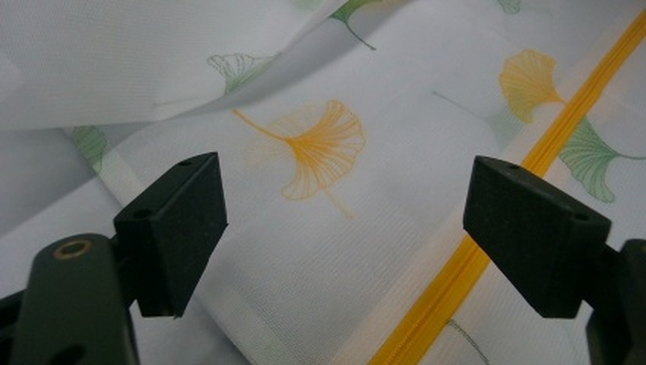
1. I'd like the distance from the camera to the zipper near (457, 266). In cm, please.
12.5 cm
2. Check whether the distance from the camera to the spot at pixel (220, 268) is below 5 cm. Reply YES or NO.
NO
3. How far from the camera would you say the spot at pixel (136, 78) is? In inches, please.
6.2 in
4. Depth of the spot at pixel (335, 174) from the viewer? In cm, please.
14.1 cm
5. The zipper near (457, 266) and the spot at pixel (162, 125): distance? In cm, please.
13.7 cm
